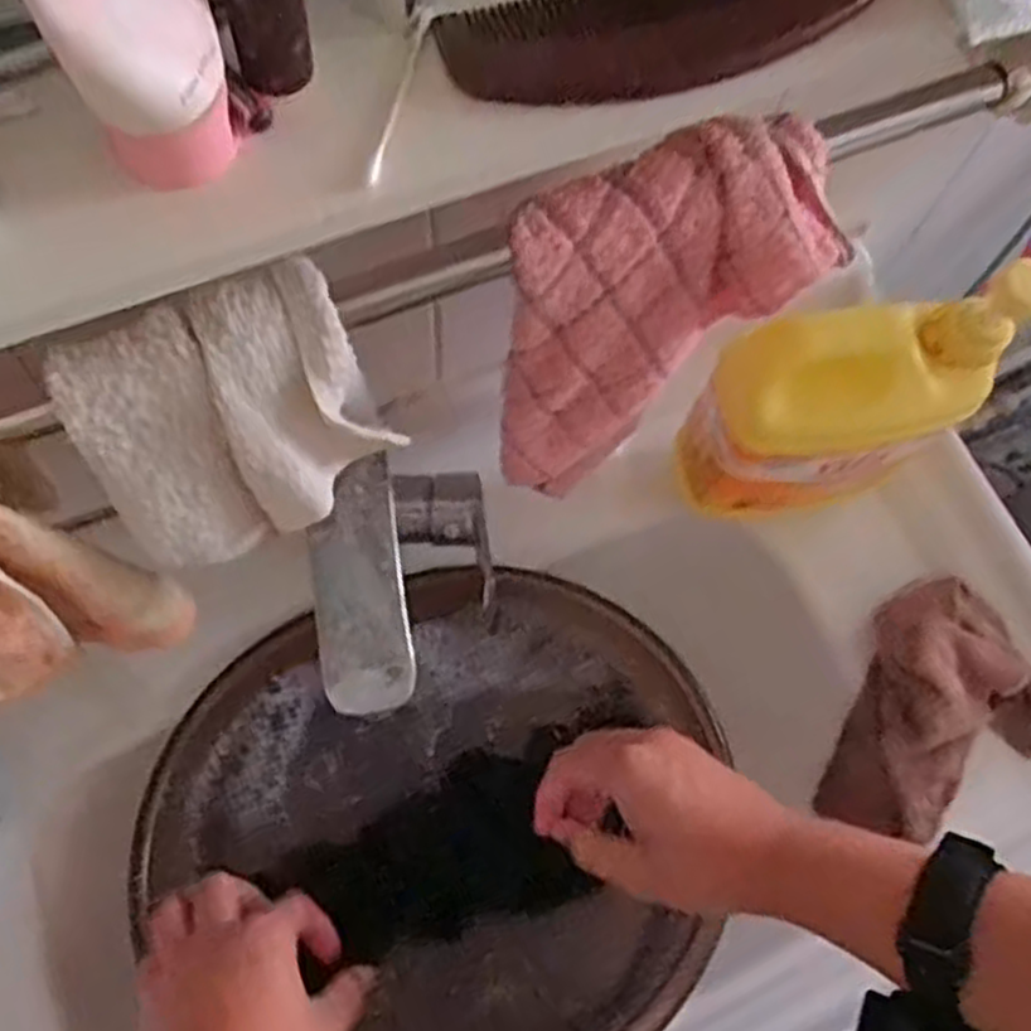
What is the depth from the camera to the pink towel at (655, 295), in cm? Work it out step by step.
Edges: (501, 415), (826, 148)
True size across the view ≈ 19.9 cm
Size in the image = √((826 - 501)² + (415 - 148)²) = 421 px
Focal length ≈ 970 px
Distance from the camera = focal length × true size / size in the image = 970 × 19.9 / 421 = 45.9 cm
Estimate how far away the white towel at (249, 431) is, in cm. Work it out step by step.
Edges: (88, 467), (355, 355)
True size across the view ≈ 11.2 cm
Size in the image = √((355 - 88)² + (467 - 355)²) = 290 px
Distance from the camera = focal length × true size / size in the image = 970 × 11.2 / 290 = 37.5 cm
